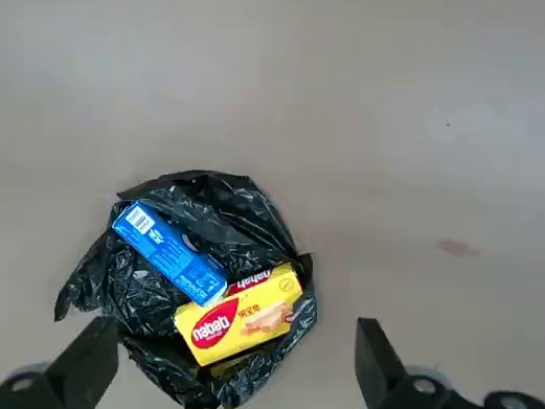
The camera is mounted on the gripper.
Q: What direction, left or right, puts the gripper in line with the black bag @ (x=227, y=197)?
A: left
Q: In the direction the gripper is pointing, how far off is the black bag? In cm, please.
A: 43.4 centimeters
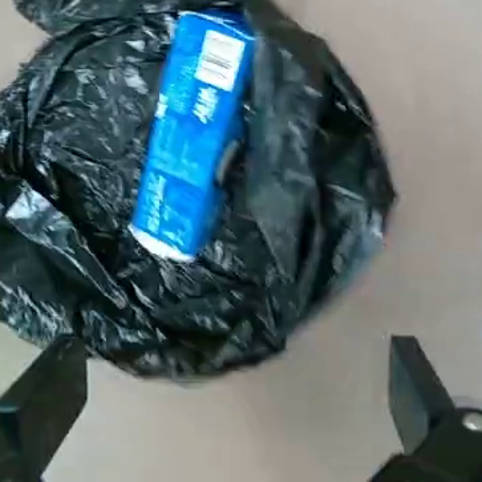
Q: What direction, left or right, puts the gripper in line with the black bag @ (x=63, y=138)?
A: left
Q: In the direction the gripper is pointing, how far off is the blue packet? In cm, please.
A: 21.6 centimeters
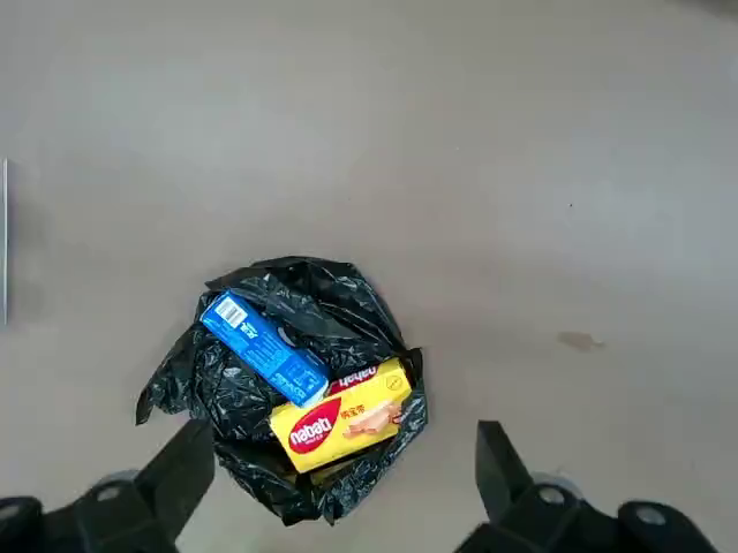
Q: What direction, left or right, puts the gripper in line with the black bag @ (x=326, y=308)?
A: left
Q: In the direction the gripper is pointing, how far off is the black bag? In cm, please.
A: 43.9 centimeters
